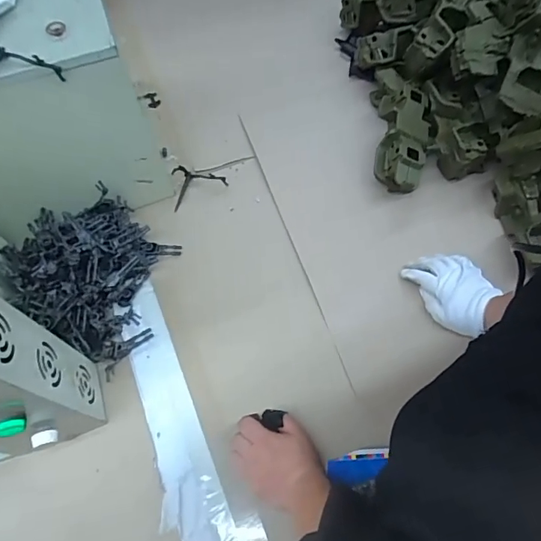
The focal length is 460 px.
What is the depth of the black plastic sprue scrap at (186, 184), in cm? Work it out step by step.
Endpoints: (174, 211), (225, 177)
Actual size ≈ 10.3 cm
Apparent size = sqrt((225 - 174)^2 + (211 - 177)^2) = 61 px
Distance from the camera = focal length * actual size / apparent size = 460 * 10.3 / 61 = 77.7 cm
